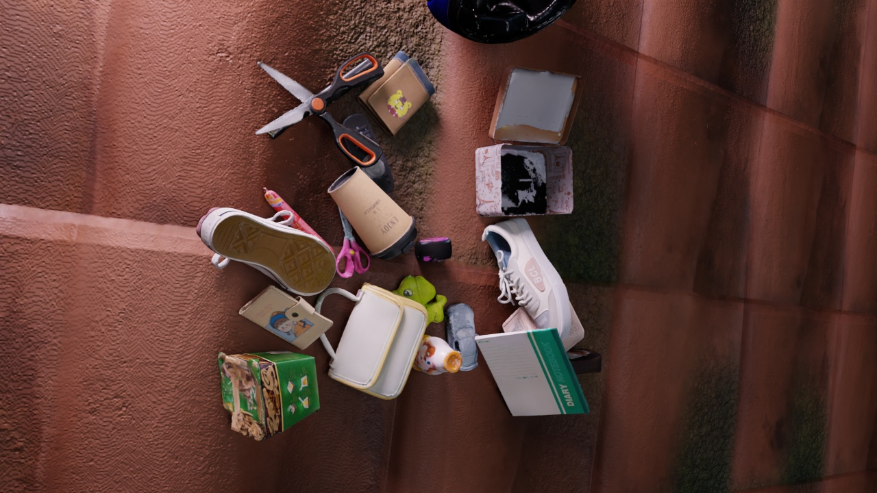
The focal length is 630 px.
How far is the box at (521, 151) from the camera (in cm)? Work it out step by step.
Opposite edges: (531, 69), (522, 216)
Real size ≈ 26.5 cm
Apparent size = √((531 - 522)² + (216 - 69)²) = 147 px
Depth = focal length × real size / apparent size = 630 × 26.5 / 147 = 113.6 cm
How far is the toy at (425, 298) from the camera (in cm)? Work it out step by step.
Opposite edges: (401, 281), (444, 318)
Real size ≈ 9.7 cm
Apparent size = √((444 - 401)² + (318 - 281)²) = 57 px
Depth = focal length × real size / apparent size = 630 × 9.7 / 57 = 107.2 cm
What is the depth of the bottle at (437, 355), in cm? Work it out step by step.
Opposite edges: (418, 350), (461, 365)
Real size ≈ 7.6 cm
Apparent size = √((461 - 418)² + (365 - 350)²) = 46 px
Depth = focal length × real size / apparent size = 630 × 7.6 / 46 = 104.1 cm
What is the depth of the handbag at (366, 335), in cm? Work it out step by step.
Opposite edges: (315, 307), (419, 346)
Real size ≈ 17.6 cm
Apparent size = √((419 - 315)² + (346 - 307)²) = 111 px
Depth = focal length × real size / apparent size = 630 × 17.6 / 111 = 99.9 cm
